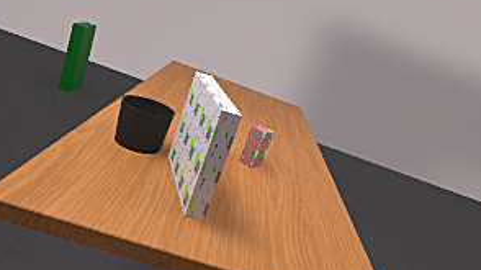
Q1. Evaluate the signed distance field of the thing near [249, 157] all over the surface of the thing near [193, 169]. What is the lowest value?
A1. 16.9cm

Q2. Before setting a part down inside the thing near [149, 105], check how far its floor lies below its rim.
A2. 8.3cm

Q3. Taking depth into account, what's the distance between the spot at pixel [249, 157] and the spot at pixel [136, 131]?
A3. 29.2cm

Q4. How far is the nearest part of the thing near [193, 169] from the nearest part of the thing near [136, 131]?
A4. 1.7cm

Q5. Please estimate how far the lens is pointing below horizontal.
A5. 16 degrees

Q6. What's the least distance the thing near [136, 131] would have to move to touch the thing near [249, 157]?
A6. 19.8cm

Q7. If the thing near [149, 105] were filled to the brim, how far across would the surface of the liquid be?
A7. 10.7cm

